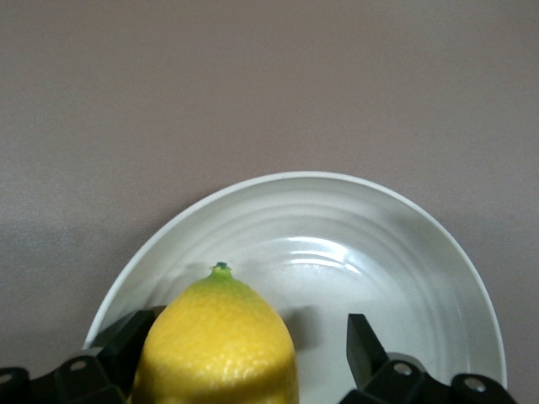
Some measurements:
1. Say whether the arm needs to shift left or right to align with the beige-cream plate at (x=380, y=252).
right
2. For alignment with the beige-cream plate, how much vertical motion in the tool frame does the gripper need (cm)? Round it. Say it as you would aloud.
four centimetres up
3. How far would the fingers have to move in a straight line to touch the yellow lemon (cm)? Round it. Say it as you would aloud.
six centimetres
